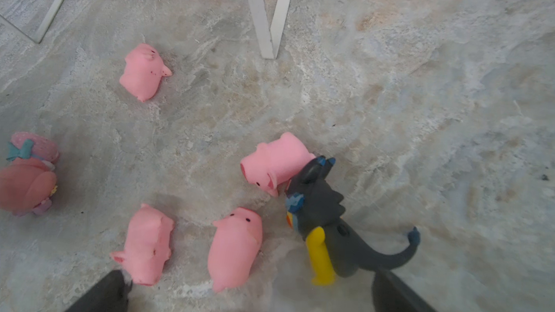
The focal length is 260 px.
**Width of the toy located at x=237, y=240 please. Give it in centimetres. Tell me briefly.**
Measured across, the toy located at x=237, y=240 comes to 3.0 centimeters.

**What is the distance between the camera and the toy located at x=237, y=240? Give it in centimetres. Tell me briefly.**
The toy located at x=237, y=240 sits 16.3 centimeters from the camera.

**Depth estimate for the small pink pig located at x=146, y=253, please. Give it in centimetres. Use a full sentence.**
As far as I can tell, the small pink pig located at x=146, y=253 is 17.1 centimeters from the camera.

